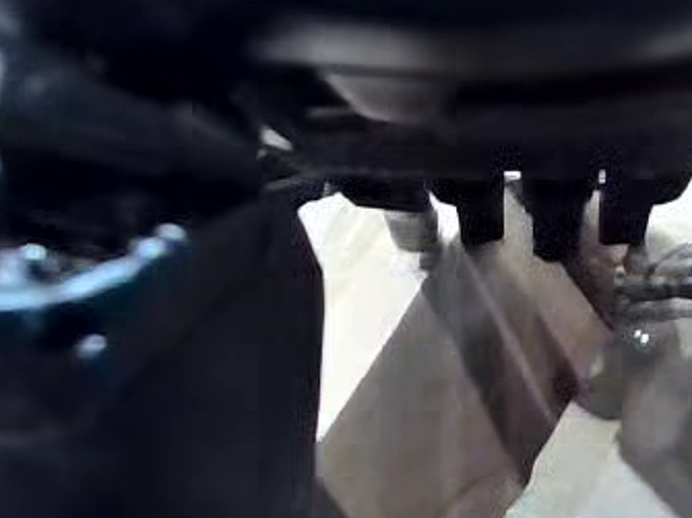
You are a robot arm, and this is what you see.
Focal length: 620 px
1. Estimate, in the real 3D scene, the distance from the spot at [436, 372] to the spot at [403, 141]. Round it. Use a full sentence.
Measured point to point, the spot at [436, 372] and the spot at [403, 141] are 7cm apart.
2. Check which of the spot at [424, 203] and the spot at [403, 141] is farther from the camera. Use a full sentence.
Between the spot at [424, 203] and the spot at [403, 141], the more distant from the lens is the spot at [424, 203].
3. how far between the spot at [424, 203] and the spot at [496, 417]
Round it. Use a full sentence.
The Euclidean distance from the spot at [424, 203] to the spot at [496, 417] measures 5cm.
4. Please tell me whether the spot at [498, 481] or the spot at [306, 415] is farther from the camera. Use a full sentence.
Out of the spot at [498, 481] and the spot at [306, 415], the one further from the camera is the spot at [498, 481].
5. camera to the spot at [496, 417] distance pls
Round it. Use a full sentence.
Relative to the camera, the spot at [496, 417] sits at a depth of 13cm.
